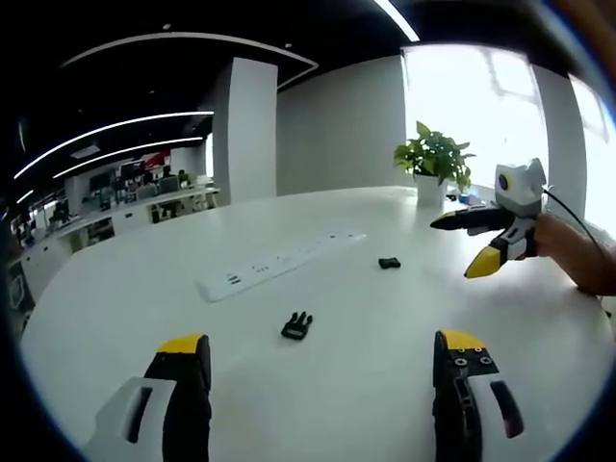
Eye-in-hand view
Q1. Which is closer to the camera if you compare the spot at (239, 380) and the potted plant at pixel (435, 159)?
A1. The spot at (239, 380).

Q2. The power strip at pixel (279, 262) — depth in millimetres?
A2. Roughly 286 mm.

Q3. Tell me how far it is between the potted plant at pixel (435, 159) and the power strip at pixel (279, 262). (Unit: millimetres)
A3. Roughly 704 mm.

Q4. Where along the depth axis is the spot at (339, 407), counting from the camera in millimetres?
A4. Roughly 95 mm.

